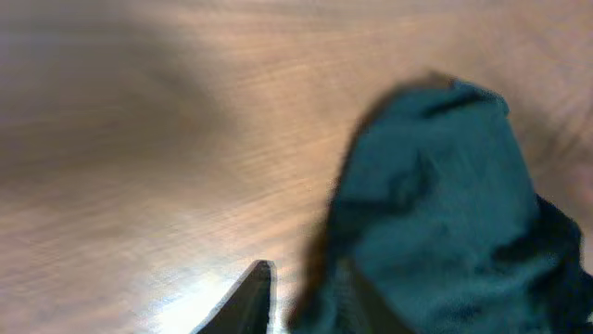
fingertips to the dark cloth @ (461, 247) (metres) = 0.216
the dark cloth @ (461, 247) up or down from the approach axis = down
